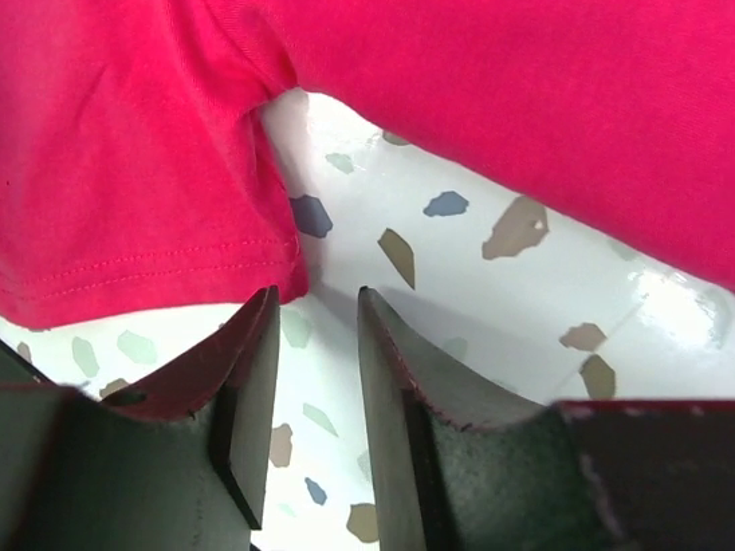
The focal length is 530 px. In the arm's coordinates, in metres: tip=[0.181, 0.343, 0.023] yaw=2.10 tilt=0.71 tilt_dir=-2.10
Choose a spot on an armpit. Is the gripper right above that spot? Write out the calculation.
Armpit: pixel (272, 95)
Spot straight below the gripper: (333, 286)
Error right in the picture ≈ -0.015 m
Error up in the picture ≈ 0.056 m
Picture right, in the arm's axes = (cos(yaw), sin(yaw)) = (cos(2.10), sin(2.10)) = (-0.505, 0.863)
Picture up, in the arm's axes = (-sin(yaw), cos(yaw)) = (-0.863, -0.505)
Move = error right · picture right + error up · picture up = -0.015 · (-0.505, 0.863) + 0.056 · (-0.863, -0.505) = (-0.041, -0.041) m
New position = tip + move = (0.181, 0.343) + (-0.041, -0.041) = (0.140, 0.302) m
Distance to move = √((-0.041)² + (-0.041)²) = 0.058 m
Lined up (within 0.02 m)? 0.058 ≥ 0.02, so no
